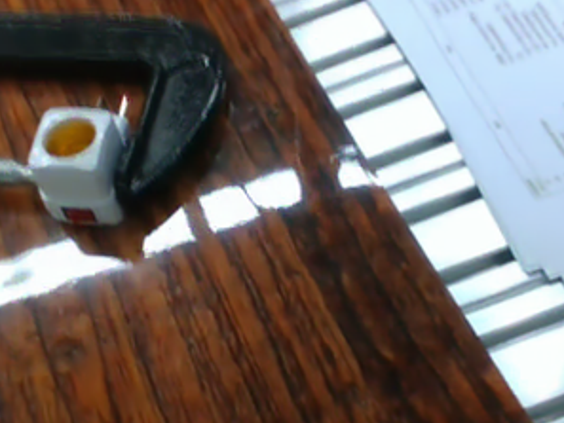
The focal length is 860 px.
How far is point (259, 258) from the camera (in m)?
0.446
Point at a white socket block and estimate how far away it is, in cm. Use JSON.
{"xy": [73, 179], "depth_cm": 44.3}
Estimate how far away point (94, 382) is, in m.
0.426
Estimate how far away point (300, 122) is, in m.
0.486
